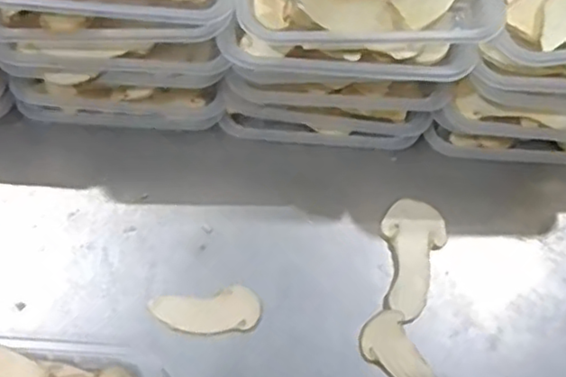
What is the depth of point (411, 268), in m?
0.402
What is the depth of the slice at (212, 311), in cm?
38.3
